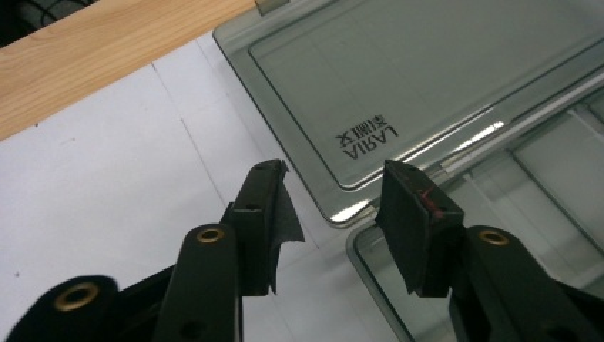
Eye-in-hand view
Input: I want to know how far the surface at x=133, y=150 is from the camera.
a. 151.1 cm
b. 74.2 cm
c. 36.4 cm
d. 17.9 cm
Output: d. 17.9 cm
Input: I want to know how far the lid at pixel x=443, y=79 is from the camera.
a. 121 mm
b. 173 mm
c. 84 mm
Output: b. 173 mm
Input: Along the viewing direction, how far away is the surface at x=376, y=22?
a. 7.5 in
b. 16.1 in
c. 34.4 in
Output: a. 7.5 in
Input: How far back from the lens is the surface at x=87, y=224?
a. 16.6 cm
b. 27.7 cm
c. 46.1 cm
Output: a. 16.6 cm
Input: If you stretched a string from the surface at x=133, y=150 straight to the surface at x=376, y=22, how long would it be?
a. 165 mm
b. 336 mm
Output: a. 165 mm
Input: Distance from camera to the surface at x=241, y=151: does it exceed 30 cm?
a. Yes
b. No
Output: b. No
